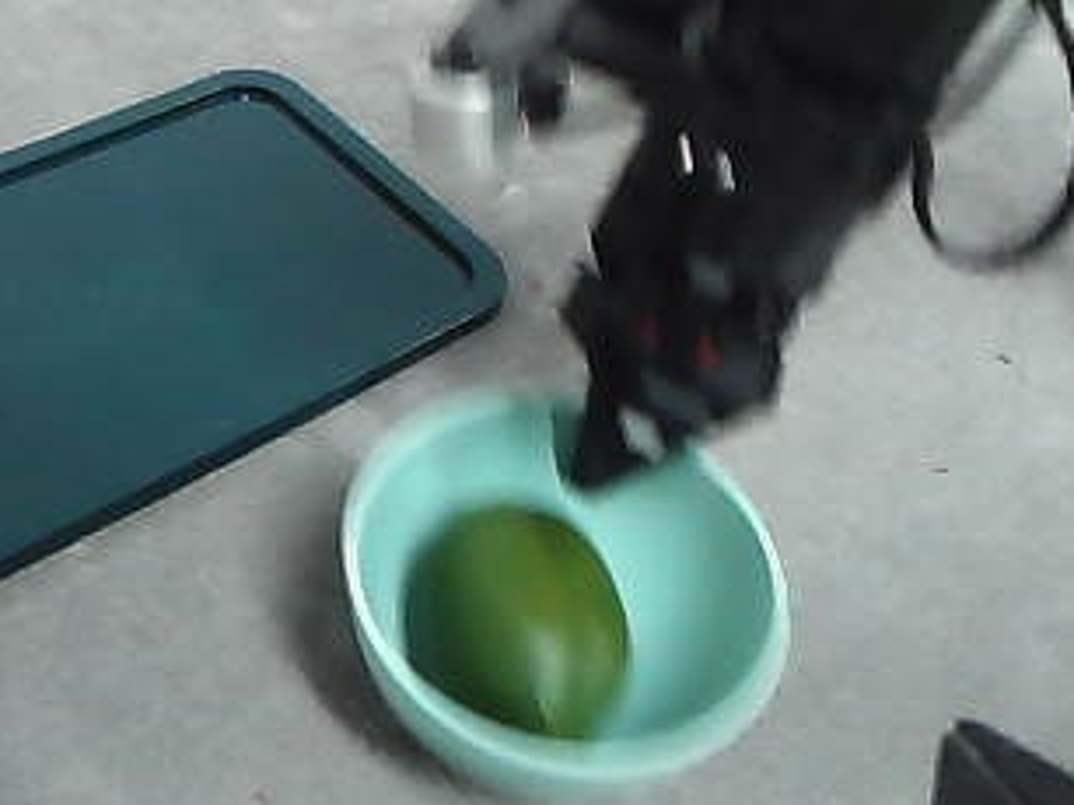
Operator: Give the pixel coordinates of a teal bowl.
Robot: (x=725, y=607)
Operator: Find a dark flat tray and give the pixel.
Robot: (x=92, y=302)
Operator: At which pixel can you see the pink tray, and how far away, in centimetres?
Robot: I can't see the pink tray here.
